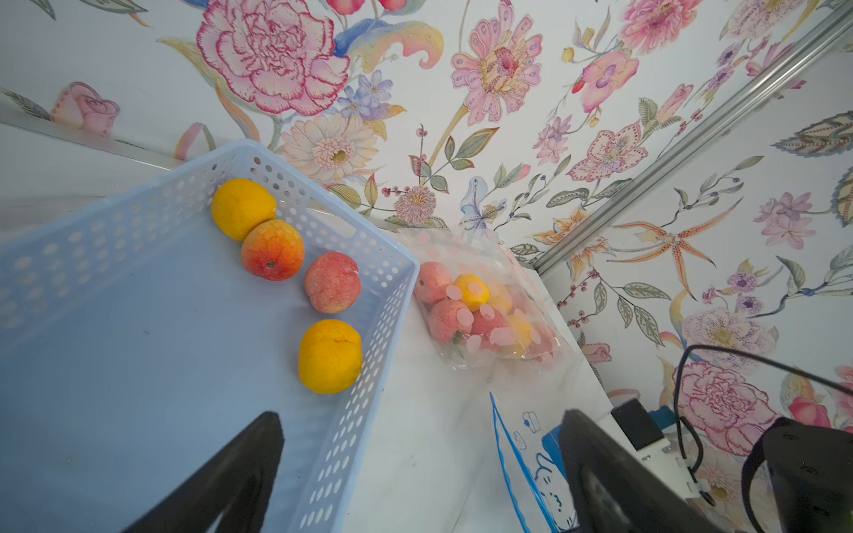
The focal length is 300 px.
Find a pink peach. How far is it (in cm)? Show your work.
Position in the image: (451, 319)
Edges: (429, 327), (469, 311)
Apparent size = sqrt((469 - 429)^2 + (327 - 311)^2) = 43 px
Real size: about 6.2 cm
Depth = focal length * real size / apparent size = 300 * 6.2 / 43 = 43.3 cm
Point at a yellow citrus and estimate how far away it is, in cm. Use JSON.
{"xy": [244, 202], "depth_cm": 32.0}
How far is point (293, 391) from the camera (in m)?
0.293
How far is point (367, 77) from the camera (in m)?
0.405
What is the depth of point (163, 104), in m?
0.355
